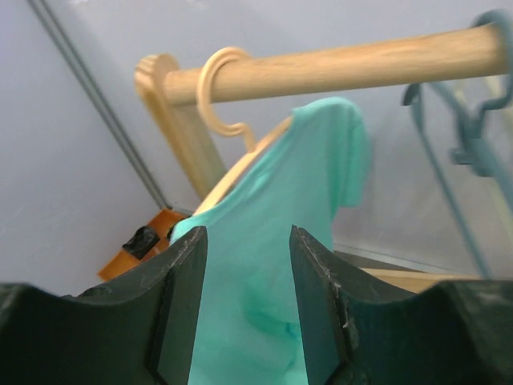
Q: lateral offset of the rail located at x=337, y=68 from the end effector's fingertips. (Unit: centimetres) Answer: 5.7 centimetres right.
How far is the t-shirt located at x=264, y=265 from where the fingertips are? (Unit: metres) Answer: 0.218 metres.
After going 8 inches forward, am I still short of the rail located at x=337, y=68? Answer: No.
